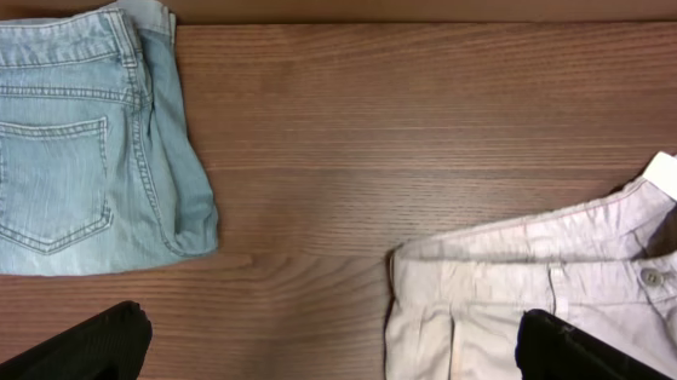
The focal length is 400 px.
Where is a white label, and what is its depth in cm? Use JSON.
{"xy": [669, 173], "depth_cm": 39.0}
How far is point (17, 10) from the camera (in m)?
0.437
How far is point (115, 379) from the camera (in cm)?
8.3
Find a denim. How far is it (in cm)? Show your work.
Pixel: (82, 196)
Opposite edges: (52, 20), (85, 273)
Apparent span = √((85 - 52)² + (273 - 20)²) = 255 px
Actual span ≈ 24.4 cm
Depth = focal length × actual span / apparent span = 400 × 24.4 / 255 = 38.3 cm
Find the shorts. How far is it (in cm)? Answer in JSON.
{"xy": [607, 262], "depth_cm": 37.9}
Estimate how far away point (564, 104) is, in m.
0.407
